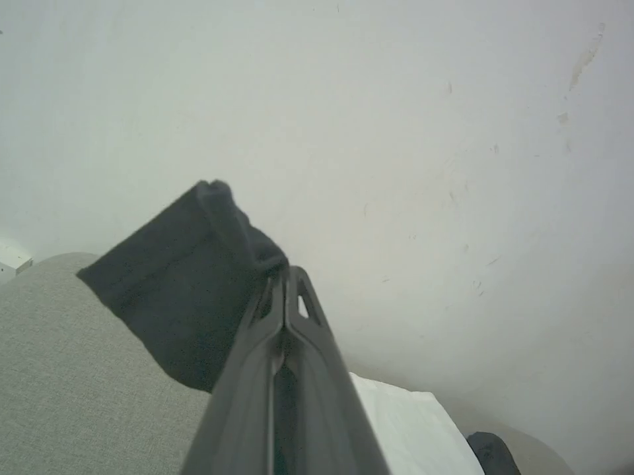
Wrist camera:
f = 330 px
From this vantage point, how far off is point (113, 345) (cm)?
Looks like 36.4 cm.
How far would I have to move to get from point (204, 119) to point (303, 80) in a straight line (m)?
Roughly 0.161 m in a straight line.
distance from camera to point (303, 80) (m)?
That's 0.461 m.
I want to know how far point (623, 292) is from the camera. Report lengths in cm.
Looks like 64.2 cm.
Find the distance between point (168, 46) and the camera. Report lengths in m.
Approximately 0.436 m.
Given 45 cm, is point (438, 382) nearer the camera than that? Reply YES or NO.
NO.
